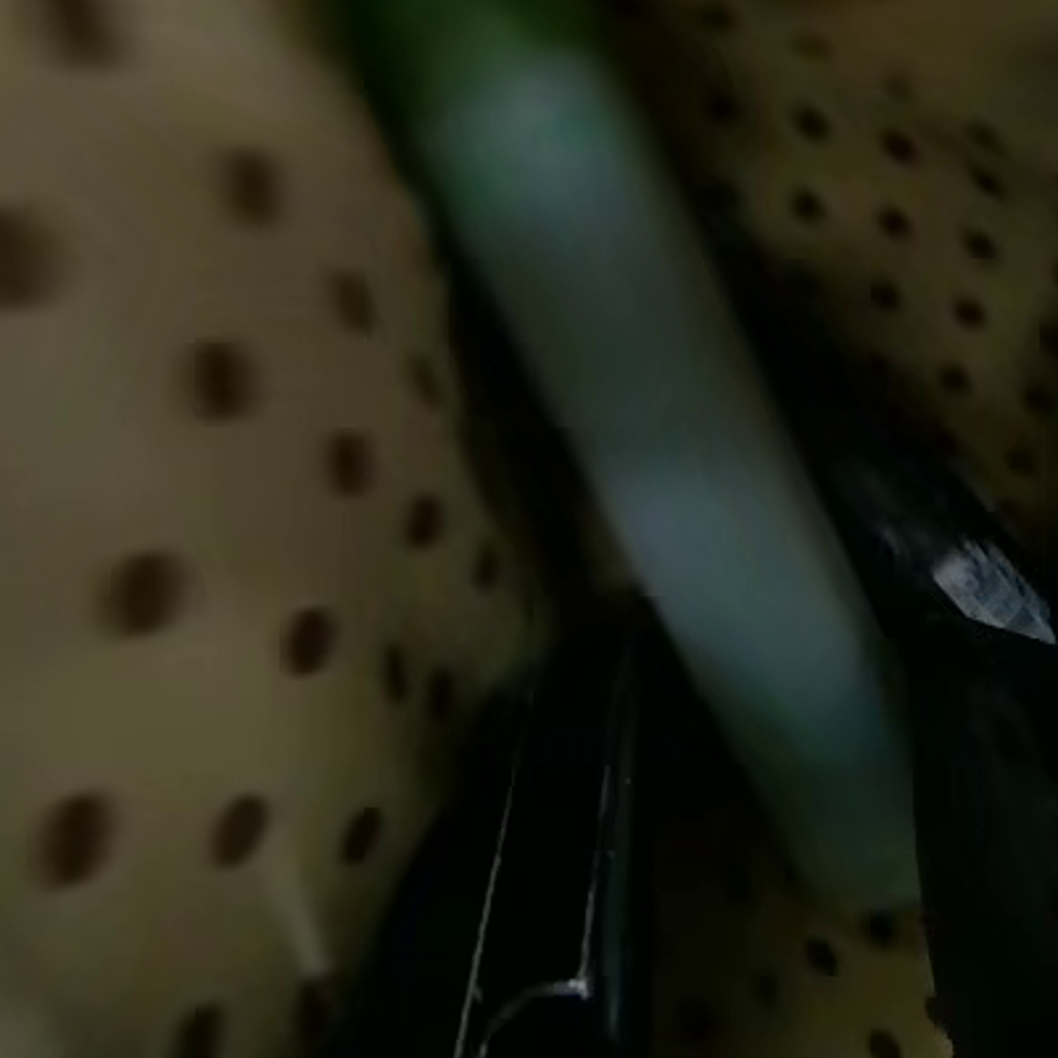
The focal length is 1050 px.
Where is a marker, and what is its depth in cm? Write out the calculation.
Location: (650, 452)
Endpoints: (567, 444), (749, 350)
Size in pixels = sqrt((749 - 567)^2 + (444 - 350)^2) = 205 px
True size: about 1.6 cm
Distance from the camera = focal length * true size / size in pixels = 1050 * 1.6 / 205 = 8.2 cm
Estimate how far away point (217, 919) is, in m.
0.061
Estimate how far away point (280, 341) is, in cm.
6.1
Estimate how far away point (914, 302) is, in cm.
10.2
